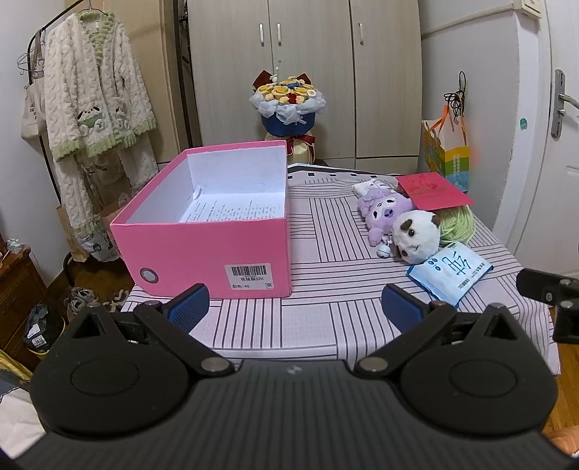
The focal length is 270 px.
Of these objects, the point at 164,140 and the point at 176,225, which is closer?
the point at 176,225

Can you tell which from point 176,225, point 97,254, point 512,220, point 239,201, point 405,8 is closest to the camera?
point 176,225

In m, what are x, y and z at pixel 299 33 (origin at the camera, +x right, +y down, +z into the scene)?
(0.032, -0.815, 0.951)

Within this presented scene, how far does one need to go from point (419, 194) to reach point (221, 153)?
0.373 meters

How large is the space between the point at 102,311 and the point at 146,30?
4.828 ft

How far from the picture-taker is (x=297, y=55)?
1.005 metres

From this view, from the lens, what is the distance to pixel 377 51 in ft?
3.275

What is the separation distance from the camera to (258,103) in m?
0.873

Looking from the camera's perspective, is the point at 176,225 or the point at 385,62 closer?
the point at 176,225

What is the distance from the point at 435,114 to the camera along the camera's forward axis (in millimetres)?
1050

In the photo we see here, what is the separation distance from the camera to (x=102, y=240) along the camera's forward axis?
113.4 cm

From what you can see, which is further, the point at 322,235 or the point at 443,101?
the point at 443,101

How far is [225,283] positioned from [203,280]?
0.084 ft

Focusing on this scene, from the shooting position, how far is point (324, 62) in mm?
1023

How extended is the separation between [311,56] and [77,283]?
1.794 m

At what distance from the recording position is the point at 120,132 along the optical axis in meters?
0.968

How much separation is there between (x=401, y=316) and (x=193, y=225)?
212mm

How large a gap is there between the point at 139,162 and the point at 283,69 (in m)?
0.838

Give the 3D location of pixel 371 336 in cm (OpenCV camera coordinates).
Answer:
(8.3, 11.9, 25.9)

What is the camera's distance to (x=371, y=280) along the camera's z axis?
1.094 ft

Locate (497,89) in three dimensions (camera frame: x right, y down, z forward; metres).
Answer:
(0.642, -0.419, 0.584)

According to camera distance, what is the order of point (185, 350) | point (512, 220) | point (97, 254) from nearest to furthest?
point (185, 350) → point (512, 220) → point (97, 254)

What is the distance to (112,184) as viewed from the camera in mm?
1307
